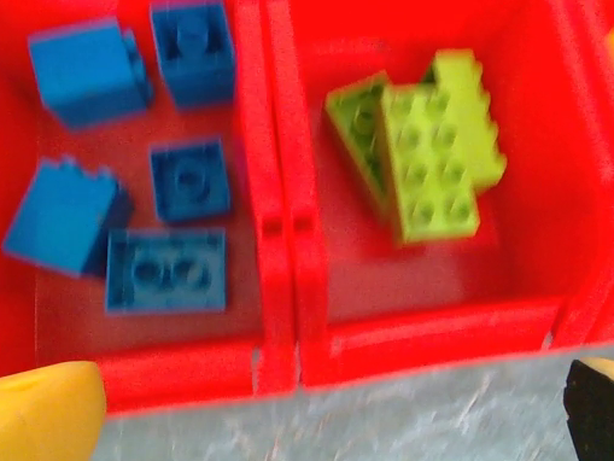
Seen from the camera, to align the gripper with the small blue studded plastic brick at pixel (191, 186), should I move the gripper left or right? left
If a robot mixed up left and right and fetched what it thought was the left one of the green brick at pixel (424, 158) and the small blue studded plastic brick at pixel (191, 186) in this image, which would it bring, the small blue studded plastic brick at pixel (191, 186) or the green brick at pixel (424, 158)? the green brick
